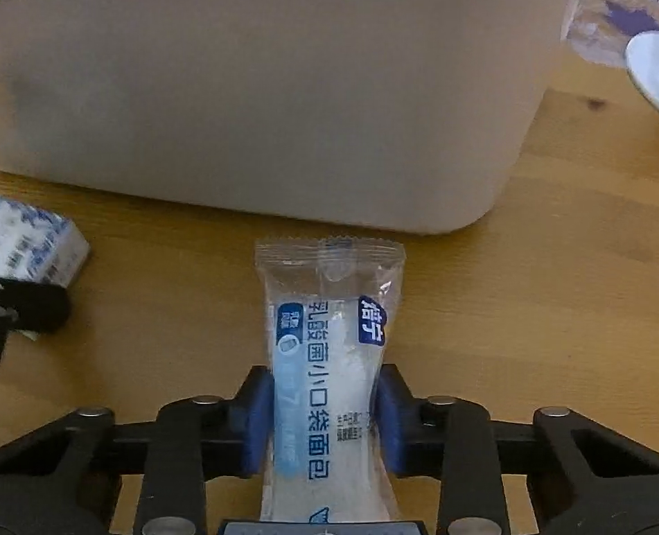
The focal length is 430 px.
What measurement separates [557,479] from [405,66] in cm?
9.6

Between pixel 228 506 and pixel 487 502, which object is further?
pixel 228 506

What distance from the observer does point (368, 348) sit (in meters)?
0.125

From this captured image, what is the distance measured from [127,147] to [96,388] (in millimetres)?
96

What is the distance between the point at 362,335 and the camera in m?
0.126

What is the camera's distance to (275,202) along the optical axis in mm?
160

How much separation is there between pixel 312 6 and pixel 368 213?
3.32 inches

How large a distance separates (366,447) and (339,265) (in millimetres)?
58

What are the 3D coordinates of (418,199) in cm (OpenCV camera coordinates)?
(3.0, -2.3, 14.1)

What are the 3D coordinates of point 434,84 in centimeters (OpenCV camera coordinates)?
(2.6, -4.4, 9.5)

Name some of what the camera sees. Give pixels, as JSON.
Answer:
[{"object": "clear bread packet", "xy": [329, 370]}]

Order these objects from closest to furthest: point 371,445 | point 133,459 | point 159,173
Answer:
point 133,459 < point 371,445 < point 159,173

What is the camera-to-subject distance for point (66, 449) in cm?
7.4

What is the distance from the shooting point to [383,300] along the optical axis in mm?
133

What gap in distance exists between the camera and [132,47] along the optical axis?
99mm

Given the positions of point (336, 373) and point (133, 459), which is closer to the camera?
point (133, 459)

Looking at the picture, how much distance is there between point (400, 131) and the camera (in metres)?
0.113

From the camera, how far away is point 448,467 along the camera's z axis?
71 millimetres
